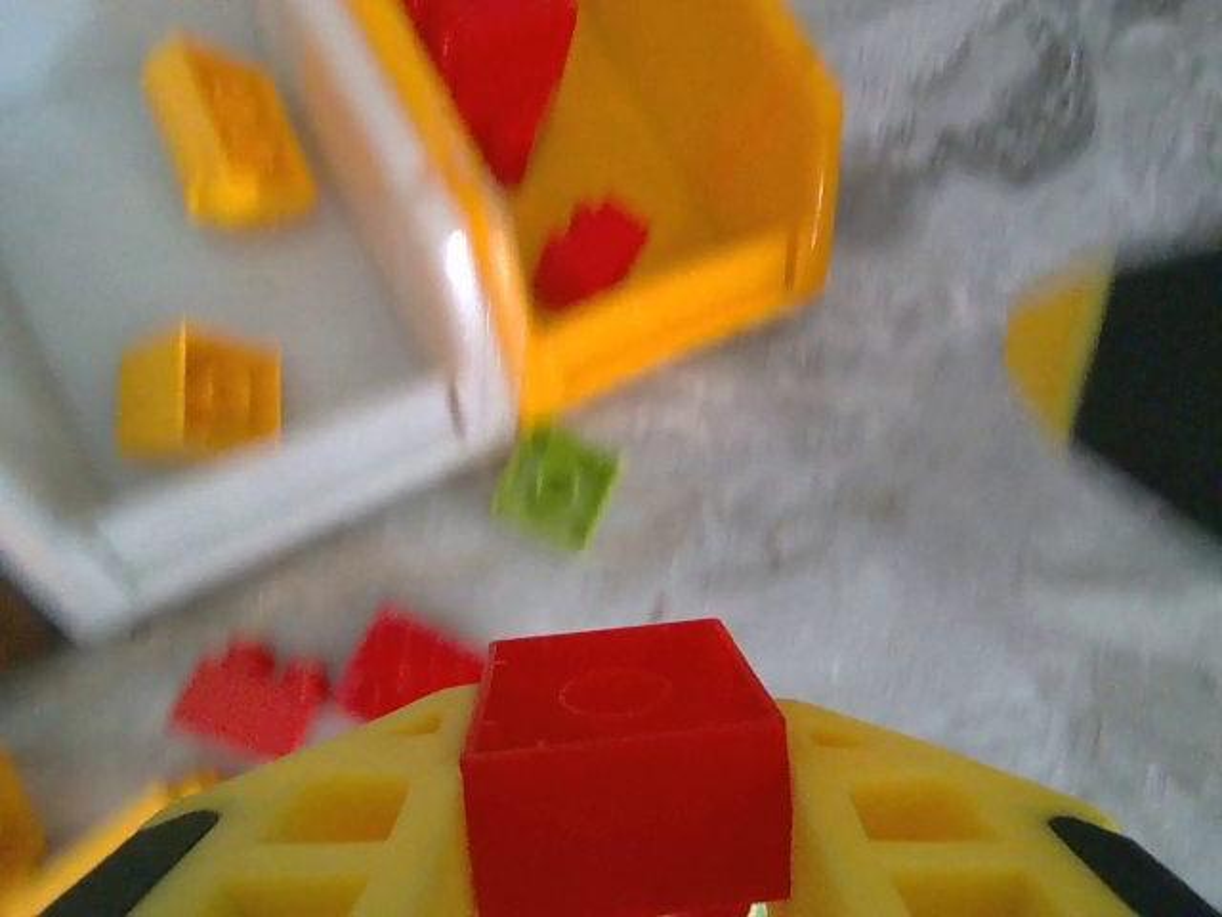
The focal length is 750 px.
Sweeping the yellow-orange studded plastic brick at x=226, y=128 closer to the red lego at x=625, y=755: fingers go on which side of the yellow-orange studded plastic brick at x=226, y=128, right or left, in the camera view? left
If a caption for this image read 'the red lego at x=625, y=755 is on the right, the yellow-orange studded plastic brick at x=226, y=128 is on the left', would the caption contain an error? no
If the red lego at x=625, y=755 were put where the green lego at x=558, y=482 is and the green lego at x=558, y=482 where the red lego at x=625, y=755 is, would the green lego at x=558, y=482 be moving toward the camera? yes
